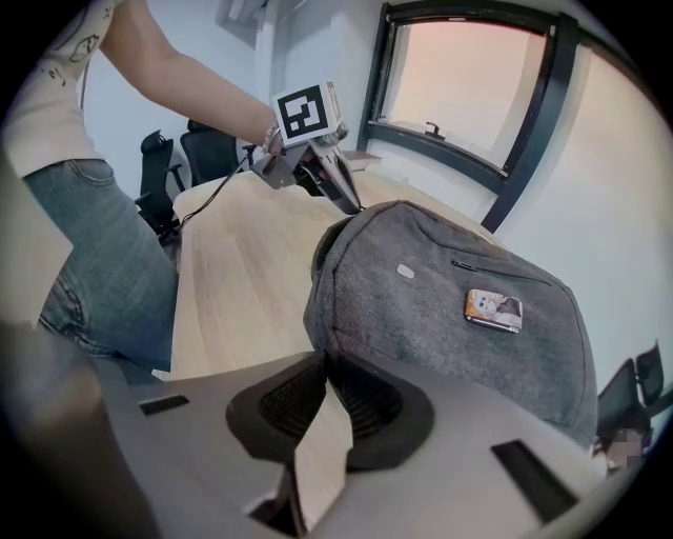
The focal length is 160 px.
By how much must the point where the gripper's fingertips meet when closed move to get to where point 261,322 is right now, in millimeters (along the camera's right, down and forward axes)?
(-71, 0, 49)

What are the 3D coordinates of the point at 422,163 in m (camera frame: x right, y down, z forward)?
(0.468, -0.586, 0.696)

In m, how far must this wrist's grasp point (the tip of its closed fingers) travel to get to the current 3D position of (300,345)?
0.052

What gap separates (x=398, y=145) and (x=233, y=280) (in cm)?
106.1

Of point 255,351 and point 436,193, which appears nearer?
point 255,351

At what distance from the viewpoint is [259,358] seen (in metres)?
0.133

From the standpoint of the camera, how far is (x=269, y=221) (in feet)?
0.893

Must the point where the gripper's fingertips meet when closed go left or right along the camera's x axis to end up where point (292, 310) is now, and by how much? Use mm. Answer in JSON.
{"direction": "left", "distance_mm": 40}

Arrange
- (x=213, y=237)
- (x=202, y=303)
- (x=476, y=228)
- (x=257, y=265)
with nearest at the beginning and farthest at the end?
(x=202, y=303) < (x=257, y=265) < (x=213, y=237) < (x=476, y=228)

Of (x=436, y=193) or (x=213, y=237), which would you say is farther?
(x=436, y=193)

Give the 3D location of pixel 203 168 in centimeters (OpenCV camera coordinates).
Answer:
(-105.9, -83.4, 92.5)

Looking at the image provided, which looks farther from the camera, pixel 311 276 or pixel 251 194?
pixel 251 194

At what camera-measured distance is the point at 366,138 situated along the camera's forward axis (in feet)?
2.797

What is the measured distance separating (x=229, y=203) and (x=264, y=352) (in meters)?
0.337

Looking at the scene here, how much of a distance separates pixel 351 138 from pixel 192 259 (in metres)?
1.103

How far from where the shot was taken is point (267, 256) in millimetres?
218

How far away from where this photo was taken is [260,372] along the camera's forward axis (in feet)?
0.226

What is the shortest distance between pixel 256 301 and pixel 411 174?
3.291ft

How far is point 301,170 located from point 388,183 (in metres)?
0.396

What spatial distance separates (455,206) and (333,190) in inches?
31.27

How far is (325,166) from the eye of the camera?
179 mm

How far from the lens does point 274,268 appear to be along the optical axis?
0.670 feet

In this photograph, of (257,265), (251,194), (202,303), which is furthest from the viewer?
(251,194)

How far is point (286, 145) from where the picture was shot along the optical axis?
153 millimetres

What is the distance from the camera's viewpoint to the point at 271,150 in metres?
0.180

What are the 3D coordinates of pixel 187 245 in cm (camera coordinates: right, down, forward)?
(-25.6, -4.6, 21.5)

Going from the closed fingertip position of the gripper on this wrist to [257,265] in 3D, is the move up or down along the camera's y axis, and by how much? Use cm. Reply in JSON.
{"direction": "up", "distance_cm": 6.2}
